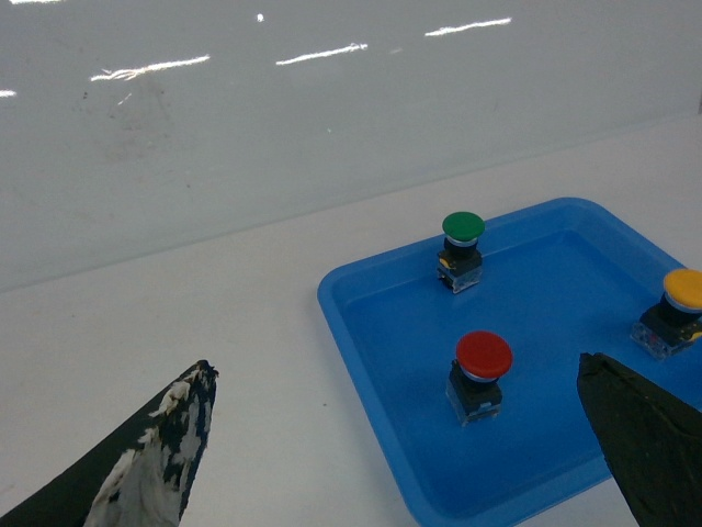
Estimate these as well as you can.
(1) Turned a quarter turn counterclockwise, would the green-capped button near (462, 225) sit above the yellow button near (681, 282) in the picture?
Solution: No
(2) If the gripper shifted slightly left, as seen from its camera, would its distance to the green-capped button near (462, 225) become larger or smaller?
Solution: Larger
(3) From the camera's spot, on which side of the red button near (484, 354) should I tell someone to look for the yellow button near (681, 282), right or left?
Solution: Right
